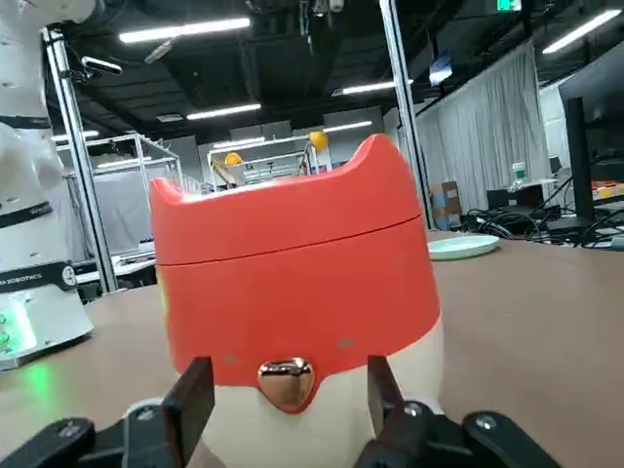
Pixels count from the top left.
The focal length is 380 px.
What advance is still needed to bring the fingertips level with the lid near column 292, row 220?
0.9 inches
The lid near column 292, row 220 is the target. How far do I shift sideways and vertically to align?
0.0 inches to the left, then 2.3 inches up
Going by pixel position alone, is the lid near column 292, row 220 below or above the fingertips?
above
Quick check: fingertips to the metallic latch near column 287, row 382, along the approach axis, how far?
0.5 inches
